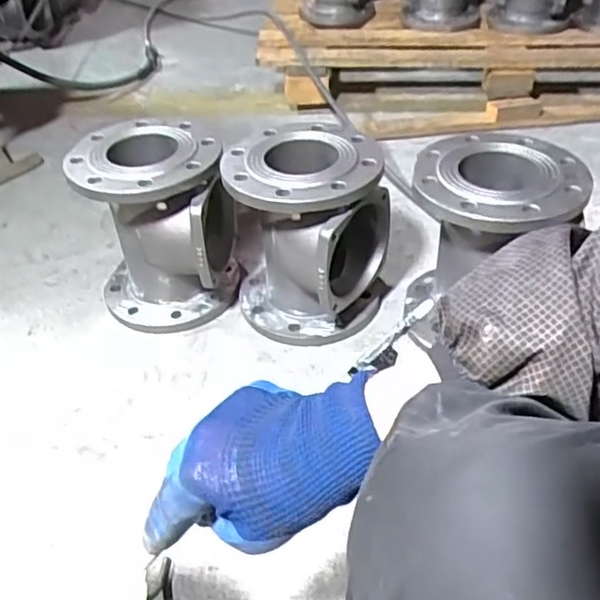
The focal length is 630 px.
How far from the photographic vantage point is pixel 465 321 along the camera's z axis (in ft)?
1.02

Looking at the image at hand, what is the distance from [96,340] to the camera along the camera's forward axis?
931mm

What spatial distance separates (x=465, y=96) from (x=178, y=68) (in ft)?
2.39

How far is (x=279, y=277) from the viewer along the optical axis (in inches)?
35.29

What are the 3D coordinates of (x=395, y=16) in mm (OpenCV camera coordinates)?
(239, -706, 1566)

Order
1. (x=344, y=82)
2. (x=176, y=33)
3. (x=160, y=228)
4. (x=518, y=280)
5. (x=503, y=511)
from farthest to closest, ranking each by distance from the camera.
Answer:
1. (x=176, y=33)
2. (x=344, y=82)
3. (x=160, y=228)
4. (x=518, y=280)
5. (x=503, y=511)

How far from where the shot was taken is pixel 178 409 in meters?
0.82

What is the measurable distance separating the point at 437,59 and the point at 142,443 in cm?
107.9

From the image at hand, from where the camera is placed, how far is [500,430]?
0.734ft

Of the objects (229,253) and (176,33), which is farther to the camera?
(176,33)

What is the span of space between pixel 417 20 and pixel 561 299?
143.0cm

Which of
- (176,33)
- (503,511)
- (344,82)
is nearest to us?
(503,511)

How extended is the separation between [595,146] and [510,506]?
4.475 ft

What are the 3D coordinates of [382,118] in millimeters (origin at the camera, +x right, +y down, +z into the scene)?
(194, -427, 1471)

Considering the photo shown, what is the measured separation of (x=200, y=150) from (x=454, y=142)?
0.34 metres

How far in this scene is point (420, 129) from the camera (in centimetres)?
141.5

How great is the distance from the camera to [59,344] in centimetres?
93.0

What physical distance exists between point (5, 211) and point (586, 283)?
3.717 ft

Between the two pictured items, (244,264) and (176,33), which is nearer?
(244,264)

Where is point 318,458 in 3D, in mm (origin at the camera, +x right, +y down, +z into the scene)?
(9, 81, 321)

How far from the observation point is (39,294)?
1013mm

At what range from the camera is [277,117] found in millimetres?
1500

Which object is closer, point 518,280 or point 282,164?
point 518,280
